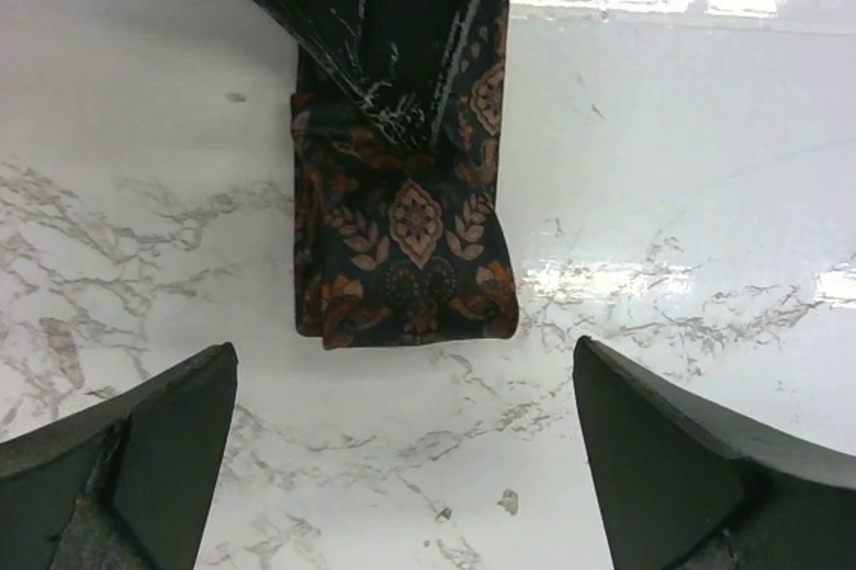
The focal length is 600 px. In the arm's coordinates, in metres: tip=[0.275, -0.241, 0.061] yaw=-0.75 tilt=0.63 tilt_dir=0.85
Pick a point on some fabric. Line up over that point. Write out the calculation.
Fabric: at (392, 3)
Going straight down, the gripper lands at: (403, 350)
Error right in the picture ≈ -0.001 m
Error up in the picture ≈ 0.084 m
Picture right, in the arm's axes = (cos(yaw), sin(yaw)) = (cos(-0.75), sin(-0.75)) = (0.732, -0.682)
Picture up, in the arm's axes = (-sin(yaw), cos(yaw)) = (0.682, 0.732)
Move = error right * picture right + error up * picture up = -0.001 * (0.732, -0.682) + 0.084 * (0.682, 0.732) = (0.057, 0.062) m
Target = tip + move = (0.275, -0.241) + (0.057, 0.062) = (0.332, -0.179) m
Distance to move = sqrt(0.057^2 + 0.062^2) = 0.084 m
Lined up already (within 0.02 m)? 0.084 >= 0.02, so no
